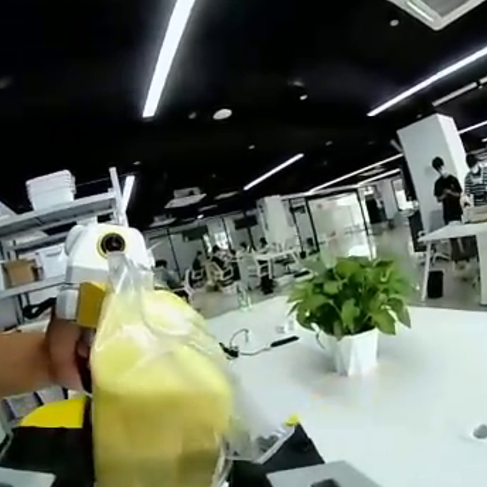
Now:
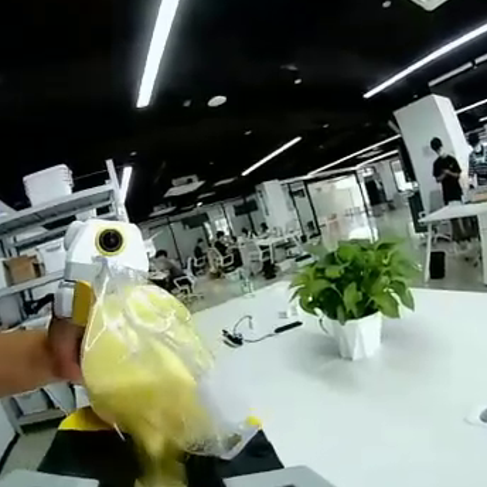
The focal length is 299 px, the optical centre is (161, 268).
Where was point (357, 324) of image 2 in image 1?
[353, 340]
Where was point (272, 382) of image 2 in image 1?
[267, 396]
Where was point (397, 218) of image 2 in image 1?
[396, 237]
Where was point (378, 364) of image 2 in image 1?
[374, 380]
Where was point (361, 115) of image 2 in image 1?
[365, 133]
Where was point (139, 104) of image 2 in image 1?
[145, 113]
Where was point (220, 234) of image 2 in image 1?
[216, 248]
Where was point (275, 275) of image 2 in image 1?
[273, 290]
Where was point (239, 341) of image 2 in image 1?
[235, 354]
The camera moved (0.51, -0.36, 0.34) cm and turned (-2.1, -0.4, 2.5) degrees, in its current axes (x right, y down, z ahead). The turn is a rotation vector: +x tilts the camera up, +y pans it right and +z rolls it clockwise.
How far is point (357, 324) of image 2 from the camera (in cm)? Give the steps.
Same point in image 1: (353, 340)
Lens distortion: too large to triangulate
Estimated depth ≈ 62.1 cm
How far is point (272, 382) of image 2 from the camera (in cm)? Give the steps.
Same point in image 1: (267, 396)
Lens distortion: too large to triangulate
Estimated depth ≈ 73.5 cm
